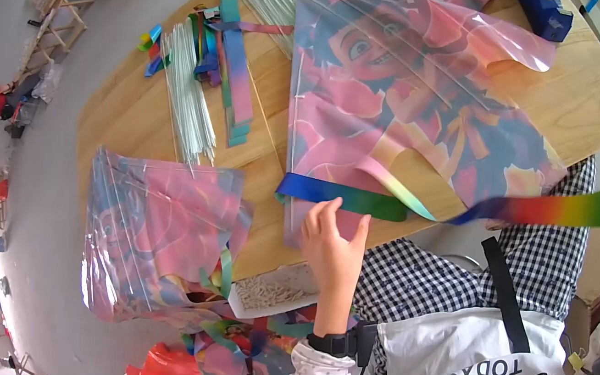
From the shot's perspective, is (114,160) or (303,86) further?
(114,160)

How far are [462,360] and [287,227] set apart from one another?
0.344 m

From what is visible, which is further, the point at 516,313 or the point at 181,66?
the point at 181,66

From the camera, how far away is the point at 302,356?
0.344 m

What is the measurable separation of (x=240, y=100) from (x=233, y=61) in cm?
10.0

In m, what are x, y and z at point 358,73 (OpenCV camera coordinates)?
(0.101, -0.201, 0.460)

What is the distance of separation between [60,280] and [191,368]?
50.22 inches

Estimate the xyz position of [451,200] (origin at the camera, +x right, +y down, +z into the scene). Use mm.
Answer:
(234, 17, 394)

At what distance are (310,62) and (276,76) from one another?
0.073 m

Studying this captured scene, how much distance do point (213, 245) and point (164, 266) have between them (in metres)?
0.167

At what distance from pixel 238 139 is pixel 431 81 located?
0.364 meters

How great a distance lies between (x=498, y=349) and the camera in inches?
10.45

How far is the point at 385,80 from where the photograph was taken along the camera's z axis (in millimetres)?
446

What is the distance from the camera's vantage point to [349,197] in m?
0.449

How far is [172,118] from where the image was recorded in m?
0.598

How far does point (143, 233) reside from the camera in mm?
585

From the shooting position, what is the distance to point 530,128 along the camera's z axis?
35.1cm

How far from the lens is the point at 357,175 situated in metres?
0.447

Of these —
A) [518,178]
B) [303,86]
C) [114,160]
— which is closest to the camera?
[518,178]

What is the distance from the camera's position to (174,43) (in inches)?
24.26

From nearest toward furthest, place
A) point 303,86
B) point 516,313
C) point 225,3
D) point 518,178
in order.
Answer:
point 516,313, point 518,178, point 303,86, point 225,3

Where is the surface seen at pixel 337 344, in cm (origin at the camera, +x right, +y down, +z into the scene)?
(5.1, 21.2, 33.9)

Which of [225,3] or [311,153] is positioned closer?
[311,153]
